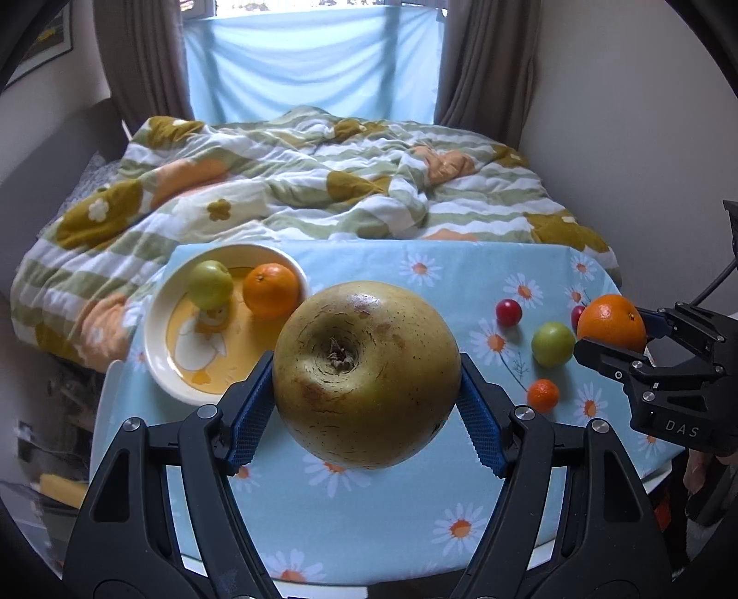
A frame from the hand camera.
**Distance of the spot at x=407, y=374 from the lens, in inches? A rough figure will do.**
3 inches

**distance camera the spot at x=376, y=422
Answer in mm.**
70 millimeters

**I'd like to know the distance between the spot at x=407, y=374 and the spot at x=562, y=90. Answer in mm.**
1327 millimeters

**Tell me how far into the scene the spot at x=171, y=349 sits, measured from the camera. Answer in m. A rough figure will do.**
0.26 meters

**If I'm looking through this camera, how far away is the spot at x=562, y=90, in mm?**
759 millimeters

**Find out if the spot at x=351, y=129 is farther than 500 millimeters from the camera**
yes

